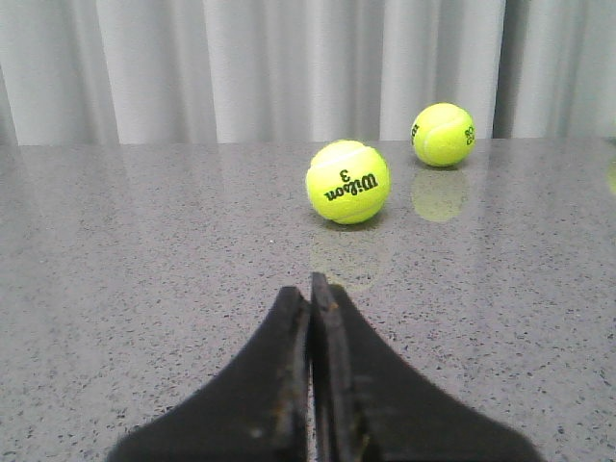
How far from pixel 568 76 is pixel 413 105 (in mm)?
204

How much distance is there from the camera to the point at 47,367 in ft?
0.840

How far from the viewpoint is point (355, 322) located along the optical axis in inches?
3.84

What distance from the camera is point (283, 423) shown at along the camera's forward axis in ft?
0.204

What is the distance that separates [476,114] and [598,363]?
0.460m

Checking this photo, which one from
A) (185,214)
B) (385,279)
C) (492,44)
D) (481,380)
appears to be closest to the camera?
(481,380)

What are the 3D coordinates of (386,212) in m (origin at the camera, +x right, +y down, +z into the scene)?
(0.071, 0.002, 0.429)

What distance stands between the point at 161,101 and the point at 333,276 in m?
0.486

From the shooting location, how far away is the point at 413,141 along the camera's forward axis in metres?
0.541

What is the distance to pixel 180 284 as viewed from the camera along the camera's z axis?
1.080 feet

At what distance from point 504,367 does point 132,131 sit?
630 millimetres

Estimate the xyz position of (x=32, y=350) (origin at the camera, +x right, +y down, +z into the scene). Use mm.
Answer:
(-157, 80, 270)

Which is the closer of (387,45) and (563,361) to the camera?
(563,361)

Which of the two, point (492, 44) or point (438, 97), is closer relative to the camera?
point (492, 44)

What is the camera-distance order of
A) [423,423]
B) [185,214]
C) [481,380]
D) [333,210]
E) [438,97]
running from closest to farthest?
[423,423] → [481,380] → [333,210] → [185,214] → [438,97]

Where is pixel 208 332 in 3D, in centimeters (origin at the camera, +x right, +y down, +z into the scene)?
(-5.8, 7.1, 27.5)

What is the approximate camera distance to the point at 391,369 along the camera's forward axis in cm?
8.0

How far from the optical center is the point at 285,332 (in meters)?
0.094

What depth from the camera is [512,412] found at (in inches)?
8.20

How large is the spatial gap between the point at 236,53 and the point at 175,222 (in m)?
0.313

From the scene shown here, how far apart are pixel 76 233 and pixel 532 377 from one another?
377mm

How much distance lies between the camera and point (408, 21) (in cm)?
60.0

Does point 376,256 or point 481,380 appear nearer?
point 481,380
